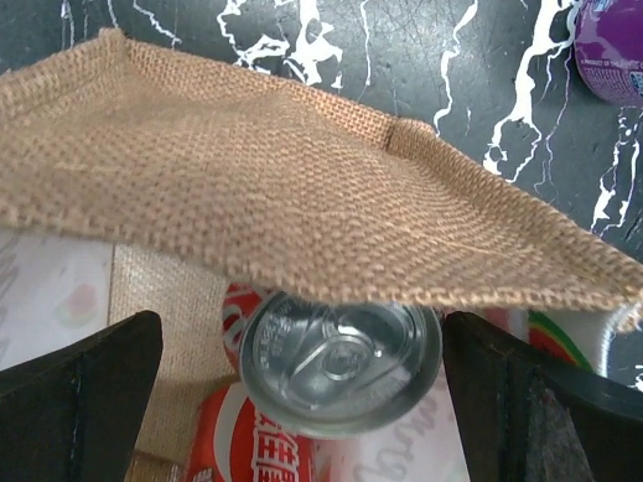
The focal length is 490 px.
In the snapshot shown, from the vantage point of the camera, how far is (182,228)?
7.9cm

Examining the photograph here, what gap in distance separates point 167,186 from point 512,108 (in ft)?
0.60

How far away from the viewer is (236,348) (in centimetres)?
12.7

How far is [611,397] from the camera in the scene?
0.260ft

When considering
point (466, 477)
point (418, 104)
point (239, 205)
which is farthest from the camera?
point (418, 104)

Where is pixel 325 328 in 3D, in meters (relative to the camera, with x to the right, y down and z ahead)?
(0.001, 0.022, 0.119)

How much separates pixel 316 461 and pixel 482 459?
0.14 metres

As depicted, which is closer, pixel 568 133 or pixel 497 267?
pixel 497 267

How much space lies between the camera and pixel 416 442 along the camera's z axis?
20.4 cm

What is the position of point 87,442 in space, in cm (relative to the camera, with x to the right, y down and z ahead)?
(-4.8, 4.1, 9.8)

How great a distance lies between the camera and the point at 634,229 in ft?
0.82

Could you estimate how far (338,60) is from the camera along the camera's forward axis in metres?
0.21

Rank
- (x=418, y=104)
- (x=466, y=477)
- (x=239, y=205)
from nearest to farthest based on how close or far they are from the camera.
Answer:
(x=239, y=205)
(x=466, y=477)
(x=418, y=104)

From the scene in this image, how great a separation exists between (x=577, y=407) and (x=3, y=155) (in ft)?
0.35

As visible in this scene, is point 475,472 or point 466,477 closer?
point 475,472

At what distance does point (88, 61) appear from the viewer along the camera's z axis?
6.09 inches

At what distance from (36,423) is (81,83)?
0.10 meters

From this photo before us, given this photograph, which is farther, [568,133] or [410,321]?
[568,133]

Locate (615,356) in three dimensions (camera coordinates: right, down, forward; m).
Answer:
(0.175, 0.068, 0.281)

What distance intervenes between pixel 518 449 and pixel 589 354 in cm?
2.4

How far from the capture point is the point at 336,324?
0.390 ft

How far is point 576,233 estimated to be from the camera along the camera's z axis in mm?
101

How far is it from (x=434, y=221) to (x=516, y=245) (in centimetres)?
1.9
